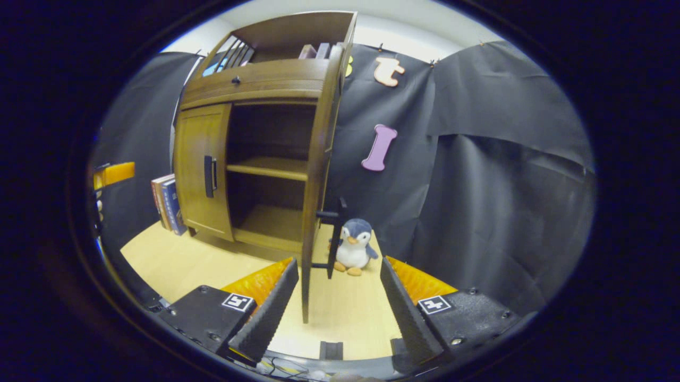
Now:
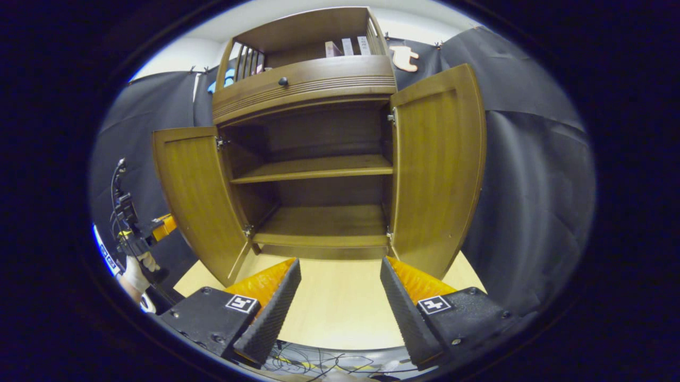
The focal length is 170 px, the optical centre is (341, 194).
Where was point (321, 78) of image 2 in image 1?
[272, 79]
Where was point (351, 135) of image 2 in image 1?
[299, 139]
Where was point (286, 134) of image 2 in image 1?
[242, 129]
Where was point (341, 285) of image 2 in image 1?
hidden
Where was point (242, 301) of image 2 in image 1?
on the gripper
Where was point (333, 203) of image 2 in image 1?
[270, 204]
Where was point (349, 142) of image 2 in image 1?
[295, 146]
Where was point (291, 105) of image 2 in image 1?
[236, 102]
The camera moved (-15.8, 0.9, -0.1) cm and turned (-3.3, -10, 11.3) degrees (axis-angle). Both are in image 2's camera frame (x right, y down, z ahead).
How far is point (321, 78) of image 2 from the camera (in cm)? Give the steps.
Same point in image 1: (272, 79)
Lens distortion: too large to triangulate
Estimated depth ≈ 34.2 cm
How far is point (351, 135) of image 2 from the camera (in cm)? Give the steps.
Same point in image 1: (299, 139)
Lens distortion: too large to triangulate
Estimated depth ≈ 67.3 cm
